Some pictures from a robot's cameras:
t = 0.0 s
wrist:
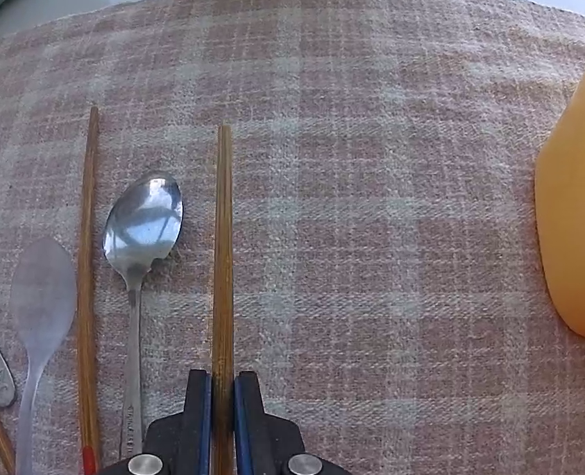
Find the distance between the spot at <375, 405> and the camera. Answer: The camera is 14.3cm from the spot at <375, 405>.
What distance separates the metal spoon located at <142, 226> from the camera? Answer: Looks like 16.9cm.
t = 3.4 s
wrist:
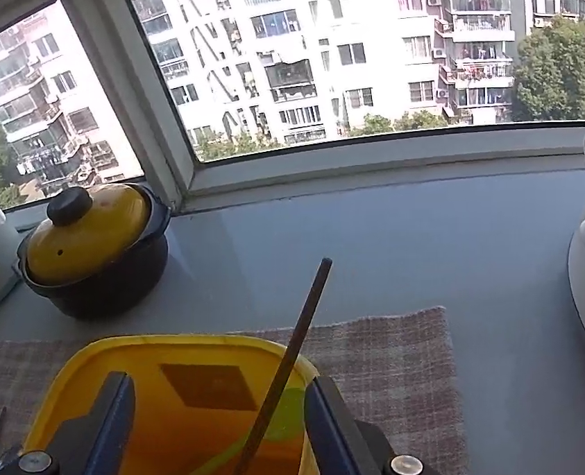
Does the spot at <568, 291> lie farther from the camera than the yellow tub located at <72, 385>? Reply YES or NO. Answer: YES
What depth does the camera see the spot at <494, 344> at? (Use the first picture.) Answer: I'd say 14.8cm.
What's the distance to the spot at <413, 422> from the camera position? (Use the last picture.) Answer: Around 28.3cm.
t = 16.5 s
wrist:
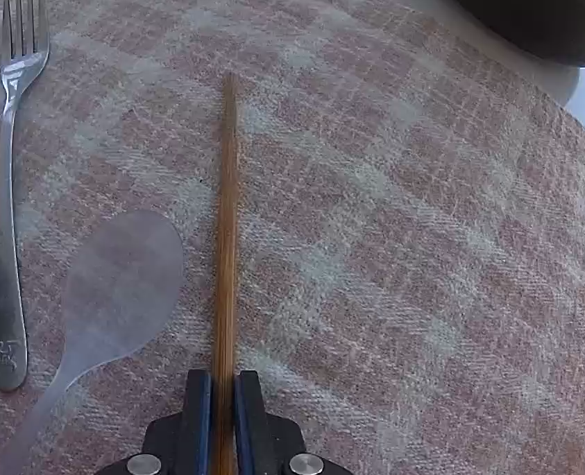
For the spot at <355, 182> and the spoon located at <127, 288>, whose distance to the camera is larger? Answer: It's the spot at <355, 182>.
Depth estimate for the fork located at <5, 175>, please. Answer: 13.0cm or so.
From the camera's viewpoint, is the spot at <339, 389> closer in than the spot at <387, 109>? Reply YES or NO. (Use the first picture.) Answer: YES
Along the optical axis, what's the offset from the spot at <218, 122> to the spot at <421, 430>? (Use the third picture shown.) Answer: Depth difference is -2.5cm.
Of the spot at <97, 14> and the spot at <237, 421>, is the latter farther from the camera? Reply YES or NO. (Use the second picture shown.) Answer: NO
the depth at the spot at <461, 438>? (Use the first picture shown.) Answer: The camera is 13.7cm from the spot at <461, 438>.
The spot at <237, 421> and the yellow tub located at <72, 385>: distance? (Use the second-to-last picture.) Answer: 10.6cm or so.
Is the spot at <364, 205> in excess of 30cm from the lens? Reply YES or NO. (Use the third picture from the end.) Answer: NO
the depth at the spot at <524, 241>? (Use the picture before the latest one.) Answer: Maybe 39.7cm.
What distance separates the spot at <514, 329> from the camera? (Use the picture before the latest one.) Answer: Close to 32.6cm.
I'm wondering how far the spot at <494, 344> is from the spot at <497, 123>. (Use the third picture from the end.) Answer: I'd say 9.9cm.
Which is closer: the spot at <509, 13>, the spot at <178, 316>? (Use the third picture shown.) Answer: The spot at <178, 316> is closest.
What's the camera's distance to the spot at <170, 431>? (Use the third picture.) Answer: That's 8.8cm.
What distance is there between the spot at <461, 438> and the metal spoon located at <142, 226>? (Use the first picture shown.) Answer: It comes to 15.2cm.
